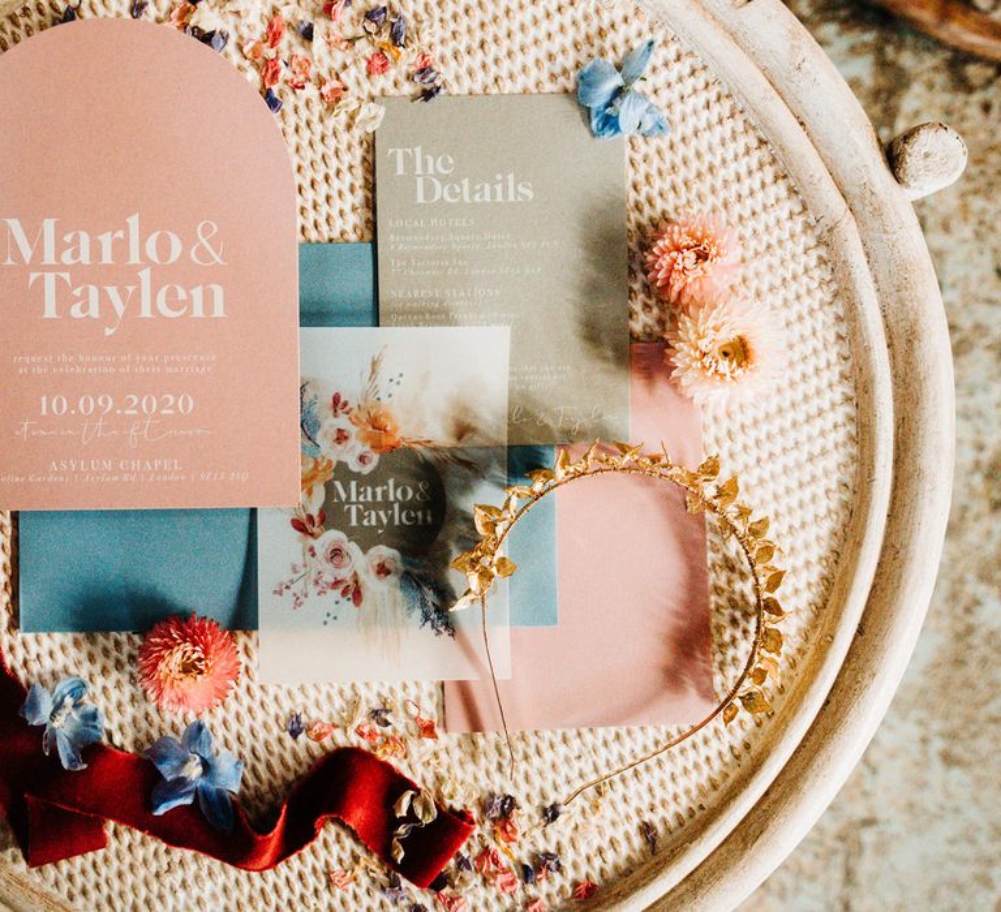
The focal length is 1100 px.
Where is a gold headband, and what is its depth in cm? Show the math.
Location: (695, 502)
Edge pixels: (478, 504), (781, 632)
Size in pixels = √((781 − 478)² + (632 − 504)²) = 329 px
True size ≈ 13.4 cm
Distance = focal length × true size ÷ size in pixels = 1100 × 13.4 ÷ 329 = 44.8 cm
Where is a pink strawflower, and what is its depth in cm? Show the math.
Location: (725, 351)
Edge pixels: (669, 362), (781, 334)
Size in pixels = √((781 − 669)² + (362 − 334)²) = 115 px
True size ≈ 4.7 cm
Distance = focal length × true size ÷ size in pixels = 1100 × 4.7 ÷ 115 = 45.0 cm
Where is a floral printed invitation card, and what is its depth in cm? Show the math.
Location: (387, 510)
Edge pixels: (353, 679), (424, 327)
Size in pixels = √((424 − 353)² + (679 − 327)²) = 359 px
True size ≈ 15.1 cm
Distance = focal length × true size ÷ size in pixels = 1100 × 15.1 ÷ 359 = 46.3 cm
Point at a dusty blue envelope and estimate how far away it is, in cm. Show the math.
Location: (226, 541)
Edge pixels: (22, 596), (550, 447)
Size in pixels = √((550 − 22)² + (596 − 447)²) = 549 px
True size ≈ 22.8 cm
Distance = focal length × true size ÷ size in pixels = 1100 × 22.8 ÷ 549 = 45.7 cm
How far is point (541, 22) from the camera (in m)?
0.459
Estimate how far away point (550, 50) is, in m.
0.459
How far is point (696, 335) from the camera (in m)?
0.445
